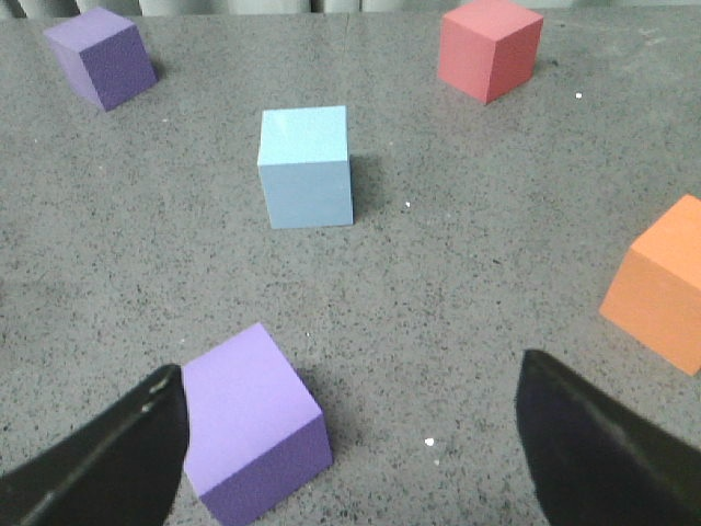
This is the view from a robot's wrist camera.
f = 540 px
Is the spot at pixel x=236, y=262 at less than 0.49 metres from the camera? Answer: yes
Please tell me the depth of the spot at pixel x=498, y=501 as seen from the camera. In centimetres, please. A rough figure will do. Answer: 27 centimetres
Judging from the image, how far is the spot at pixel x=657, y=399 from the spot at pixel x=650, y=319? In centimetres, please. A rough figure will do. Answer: 4 centimetres
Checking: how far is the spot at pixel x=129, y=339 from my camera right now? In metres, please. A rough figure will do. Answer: 0.34 metres
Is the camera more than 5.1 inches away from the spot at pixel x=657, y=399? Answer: yes
